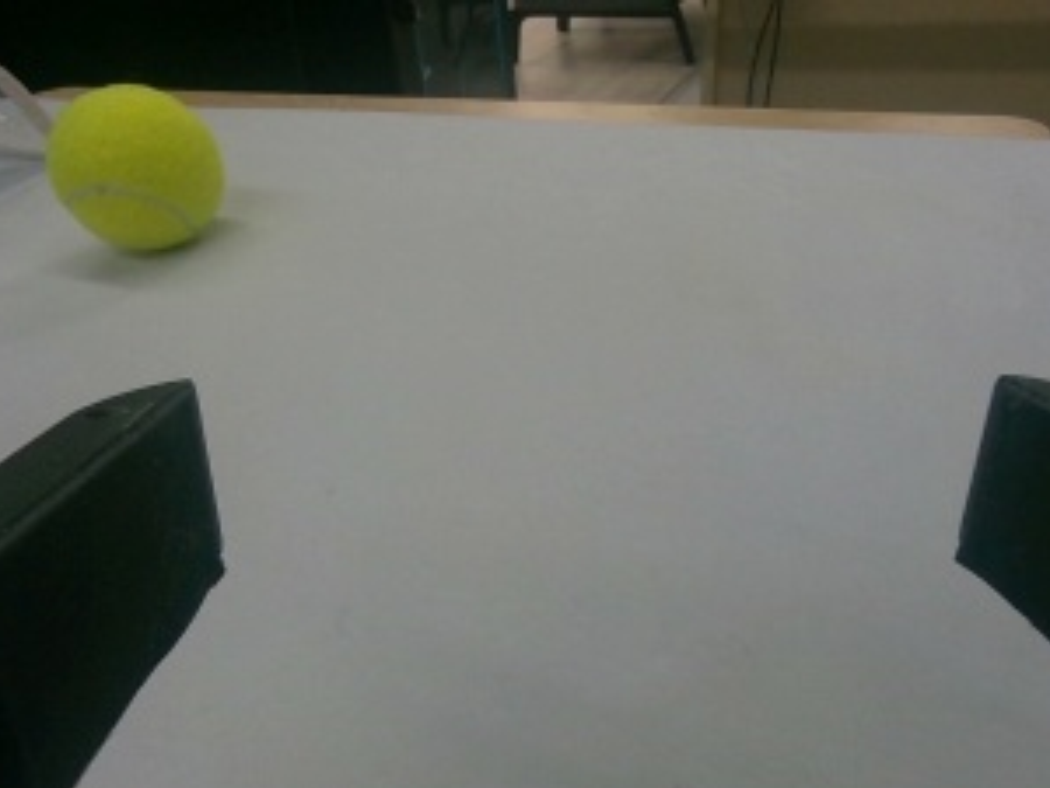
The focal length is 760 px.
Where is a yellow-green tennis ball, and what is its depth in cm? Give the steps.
Pixel: (134, 169)
Endpoints: (81, 221), (190, 112)
Span in pixels = √((190 − 81)² + (221 − 112)²) = 154 px
Actual span ≈ 6.3 cm
Distance from the camera = focal length × actual span ÷ span in pixels = 760 × 6.3 ÷ 154 = 31.1 cm
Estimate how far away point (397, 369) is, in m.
0.243
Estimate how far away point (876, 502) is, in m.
0.178
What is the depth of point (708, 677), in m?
0.147
